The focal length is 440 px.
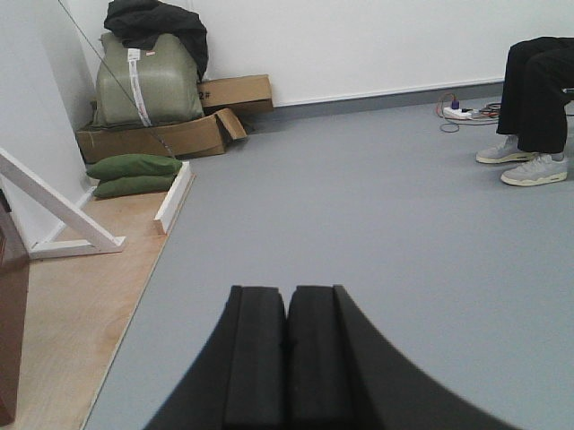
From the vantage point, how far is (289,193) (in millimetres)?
2194

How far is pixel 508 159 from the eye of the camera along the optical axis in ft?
7.25

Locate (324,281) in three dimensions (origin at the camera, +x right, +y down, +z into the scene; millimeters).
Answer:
(129, 279, 1513)

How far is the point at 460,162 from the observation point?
227.7cm

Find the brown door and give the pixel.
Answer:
(11, 313)

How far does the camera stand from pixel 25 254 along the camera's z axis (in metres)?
1.85

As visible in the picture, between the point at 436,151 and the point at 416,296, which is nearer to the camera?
the point at 416,296

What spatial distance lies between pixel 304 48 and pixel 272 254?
1791 mm

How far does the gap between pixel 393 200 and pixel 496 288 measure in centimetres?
67.7

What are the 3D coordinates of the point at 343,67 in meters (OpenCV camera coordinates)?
(0.396, -0.915, 3.070)

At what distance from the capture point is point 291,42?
2996 mm

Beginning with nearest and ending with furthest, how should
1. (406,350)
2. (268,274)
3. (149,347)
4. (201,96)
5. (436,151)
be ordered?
(406,350)
(149,347)
(268,274)
(436,151)
(201,96)

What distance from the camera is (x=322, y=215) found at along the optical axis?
196.1 centimetres

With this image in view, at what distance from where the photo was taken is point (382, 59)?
9.988 ft

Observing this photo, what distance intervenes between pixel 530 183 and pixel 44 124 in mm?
2228

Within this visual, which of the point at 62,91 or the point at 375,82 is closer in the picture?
the point at 62,91

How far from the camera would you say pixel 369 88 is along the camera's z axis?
10.307ft

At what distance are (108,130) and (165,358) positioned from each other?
5.777 feet
